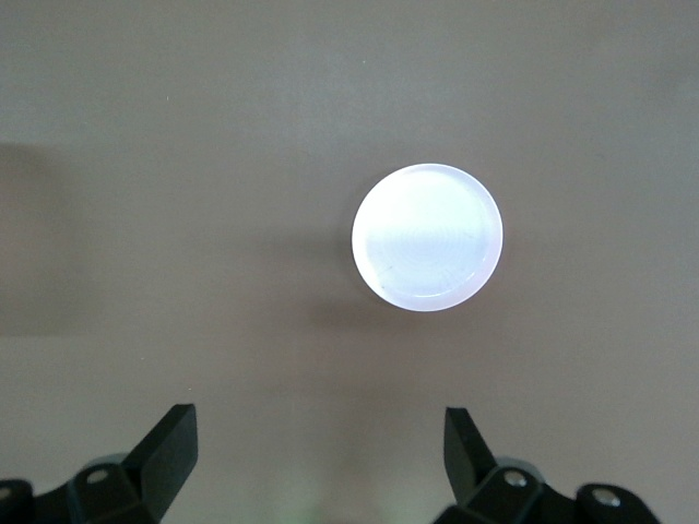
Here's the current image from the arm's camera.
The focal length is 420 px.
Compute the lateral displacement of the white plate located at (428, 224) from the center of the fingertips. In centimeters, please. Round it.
right: 11
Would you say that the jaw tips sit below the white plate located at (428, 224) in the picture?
yes
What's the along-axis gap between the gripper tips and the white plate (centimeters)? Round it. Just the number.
37
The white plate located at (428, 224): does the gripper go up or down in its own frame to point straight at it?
up
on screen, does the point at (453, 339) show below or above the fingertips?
above
